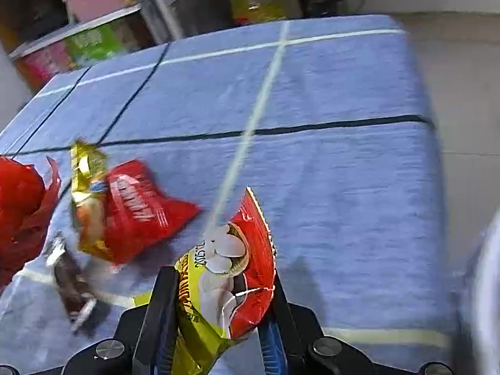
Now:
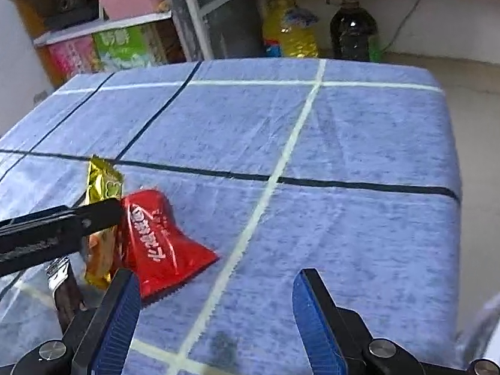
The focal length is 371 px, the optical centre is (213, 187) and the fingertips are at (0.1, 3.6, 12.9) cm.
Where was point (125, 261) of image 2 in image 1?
[115, 227]
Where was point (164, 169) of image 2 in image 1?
[145, 142]
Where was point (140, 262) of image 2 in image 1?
[127, 224]
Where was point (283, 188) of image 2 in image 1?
[258, 139]
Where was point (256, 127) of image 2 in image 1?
[228, 90]
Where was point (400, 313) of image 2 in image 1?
[386, 234]
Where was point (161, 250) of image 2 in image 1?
[147, 210]
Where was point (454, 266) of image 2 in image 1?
[435, 185]
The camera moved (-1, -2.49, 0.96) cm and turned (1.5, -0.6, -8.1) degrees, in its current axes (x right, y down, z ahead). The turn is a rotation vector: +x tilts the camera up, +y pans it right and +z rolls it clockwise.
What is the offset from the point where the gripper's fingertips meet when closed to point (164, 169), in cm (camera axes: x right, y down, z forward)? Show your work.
In image 1: (145, 142)
Lens distortion: small
Without the rotation = (145, 142) rotated by (-1.5, 0.6, 8.1) degrees = (155, 143)
Disparity in y = 143 - 169 = -26 px
Pixels from centre = 143 - 187 = -44 px
Depth = (focal length * move down - pixels from centre * move ahead) / disparity = (371 * (-2.49) - (-44) * 0.96) / (-26) = (-923.79 - (-42.24)) / (-26) = -881.55 / (-26) = 33.9 cm
Right of the camera = (x - centre x) * depth / focal length = (164 - 213) * 33.9 / 371 = -4.5 cm
Down from the camera = (y - centre y) * depth / focal length = (169 - 187) * 33.9 / 371 = -1.6 cm
From the fingertips = (right, down, depth) - fingertips = (-4.5, -1.6, 33.9) - (0.1, 3.6, 12.9) = (-4.6, -5.2, 21.0) cm
If I closed now, would that point be between the fingertips? no
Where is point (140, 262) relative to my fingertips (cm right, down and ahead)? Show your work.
In image 1: (127, 224)
Lens distortion: small
Without the rotation = (127, 224) rotated by (-1.5, 0.6, 8.1) degrees = (126, 221)
Disparity in y = 221 - 262 = -41 px
Pixels from centre = 221 - 187 = 34 px
Depth = (focal length * move down - pixels from centre * move ahead) / disparity = (371 * (-2.49) - 34 * 0.96) / (-41) = (-923.79 - 32.64) / (-41) = -956.43 / (-41) = 23.3 cm
Right of the camera = (x - centre x) * depth / focal length = (140 - 213) * 23.3 / 371 = -4.6 cm
Down from the camera = (y - centre y) * depth / focal length = (262 - 187) * 23.3 / 371 = 4.7 cm
From the fingertips = (right, down, depth) - fingertips = (-4.6, 4.7, 23.3) - (0.1, 3.6, 12.9) = (-4.7, 1.1, 10.4) cm
If I closed now, would that point be between the fingertips? no
